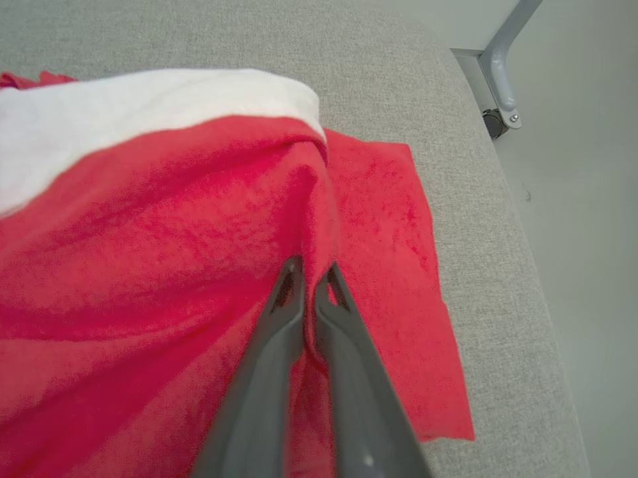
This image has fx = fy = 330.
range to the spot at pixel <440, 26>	65.9cm
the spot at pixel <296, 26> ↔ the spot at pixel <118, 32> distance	13.3cm
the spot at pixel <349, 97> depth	24.1cm
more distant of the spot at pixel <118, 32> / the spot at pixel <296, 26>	the spot at pixel <296, 26>
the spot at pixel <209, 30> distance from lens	23.5cm
